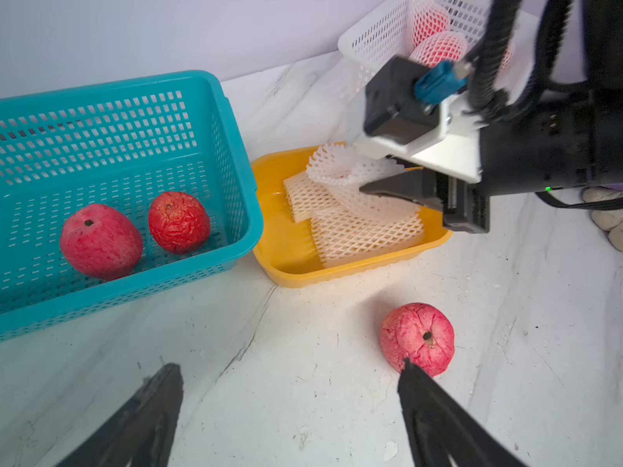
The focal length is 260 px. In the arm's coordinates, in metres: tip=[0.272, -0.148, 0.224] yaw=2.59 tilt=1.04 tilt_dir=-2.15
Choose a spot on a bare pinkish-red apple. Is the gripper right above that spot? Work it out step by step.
Bare pinkish-red apple: at (416, 336)
Going straight down, the gripper lands at: (286, 399)
Offset right in the picture ≈ 0.121 m
Offset up in the picture ≈ 0.045 m
Picture right, in the arm's axes = (cos(yaw), sin(yaw)) = (cos(2.59), sin(2.59)) = (-0.852, 0.524)
Picture up, in the arm's axes = (-sin(yaw), cos(yaw)) = (-0.524, -0.852)
Move = offset right × picture right + offset up × picture up = 0.121 × (-0.852, 0.524) + 0.045 × (-0.524, -0.852) = (-0.127, 0.025) m
Goal = tip + move = (0.272, -0.148) + (-0.127, 0.025) = (0.145, -0.123) m
Distance to move = √((-0.127)² + 0.025²) = 0.129 m
Lined up (within 0.02 m)? 0.129 ≥ 0.02, so no
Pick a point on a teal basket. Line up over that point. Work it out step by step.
Teal basket: at (27, 158)
Going straight down, the gripper lands at: (286, 399)
Offset right in the picture ≈ -0.338 m
Offset up in the picture ≈ 0.250 m
Picture right, in the arm's axes = (cos(yaw), sin(yaw)) = (cos(2.59), sin(2.59)) = (-0.852, 0.524)
Picture up, in the arm's axes = (-sin(yaw), cos(yaw)) = (-0.524, -0.852)
Move = offset right × picture right + offset up × picture up = -0.338 × (-0.852, 0.524) + 0.250 × (-0.524, -0.852) = (0.157, -0.390) m
Goal = tip + move = (0.272, -0.148) + (0.157, -0.390) = (0.429, -0.538) m
Distance to move = √(0.157² + (-0.390)²) = 0.420 m
Lined up before moving (within 0.02 m)? 0.420 ≥ 0.02, so no
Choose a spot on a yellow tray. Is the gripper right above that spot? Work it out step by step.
Yellow tray: at (287, 257)
Going straight down, the gripper lands at: (286, 399)
Offset right in the picture ≈ 0.000 m
Offset up in the picture ≈ 0.148 m
Picture right, in the arm's axes = (cos(yaw), sin(yaw)) = (cos(2.59), sin(2.59)) = (-0.852, 0.524)
Picture up, in the arm's axes = (-sin(yaw), cos(yaw)) = (-0.524, -0.852)
Move = offset right × picture right + offset up × picture up = 0.000 × (-0.852, 0.524) + 0.148 × (-0.524, -0.852) = (-0.078, -0.126) m
Goal = tip + move = (0.272, -0.148) + (-0.078, -0.126) = (0.194, -0.274) m
Distance to move = √((-0.078)² + (-0.126)²) = 0.148 m
Lined up (within 0.02 m)? 0.148 ≥ 0.02, so no
